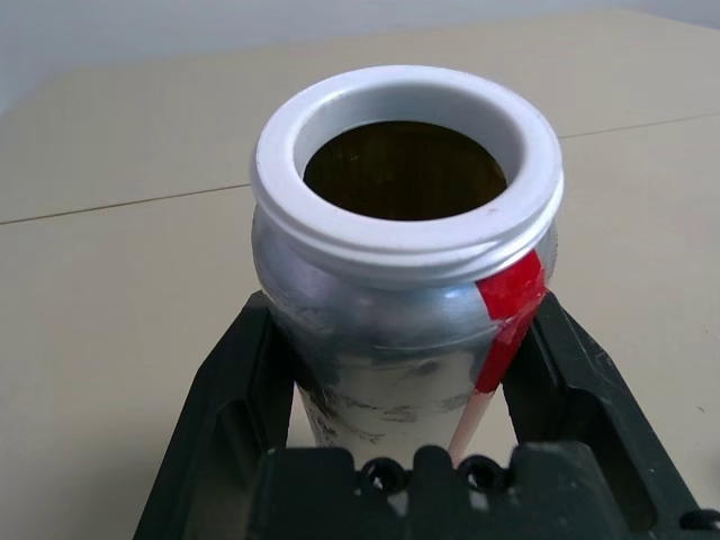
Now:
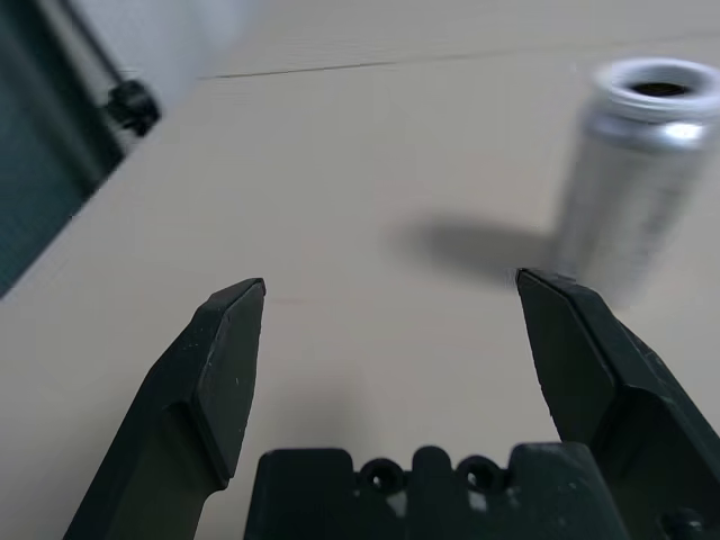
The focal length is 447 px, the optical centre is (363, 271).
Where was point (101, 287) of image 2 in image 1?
out of view
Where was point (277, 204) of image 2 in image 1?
out of view
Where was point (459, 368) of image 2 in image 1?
out of view
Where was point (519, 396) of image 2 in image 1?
out of view
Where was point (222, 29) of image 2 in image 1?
out of view
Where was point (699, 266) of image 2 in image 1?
hidden
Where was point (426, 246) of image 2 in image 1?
out of view
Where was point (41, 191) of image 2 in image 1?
out of view
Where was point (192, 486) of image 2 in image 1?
on the gripper
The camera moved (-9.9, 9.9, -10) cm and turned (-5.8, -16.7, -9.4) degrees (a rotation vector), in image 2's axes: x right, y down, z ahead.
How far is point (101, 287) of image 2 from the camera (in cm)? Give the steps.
In image 1: out of view, so can't triangulate
Depth ≈ 30.6 cm
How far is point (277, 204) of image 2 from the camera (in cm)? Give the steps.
In image 1: out of view, so can't triangulate
Depth ≈ 35.5 cm
